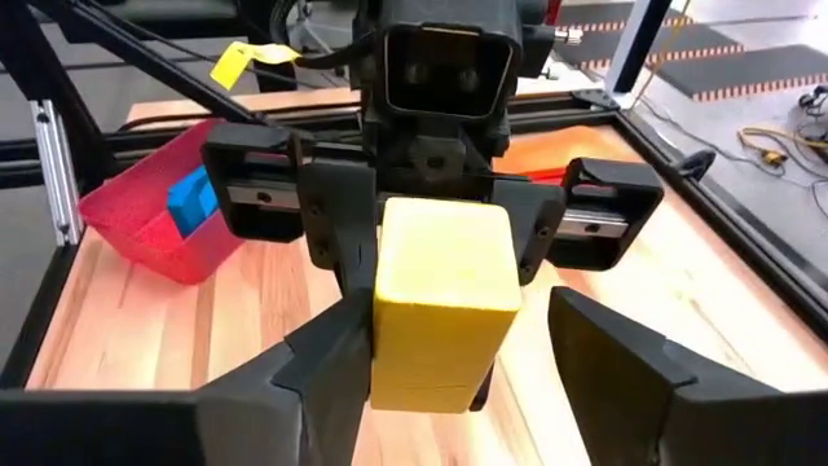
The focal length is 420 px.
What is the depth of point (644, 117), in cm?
250.9
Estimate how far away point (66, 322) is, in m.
0.380
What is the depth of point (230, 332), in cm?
38.6
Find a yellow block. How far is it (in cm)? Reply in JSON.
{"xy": [446, 290], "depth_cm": 8.7}
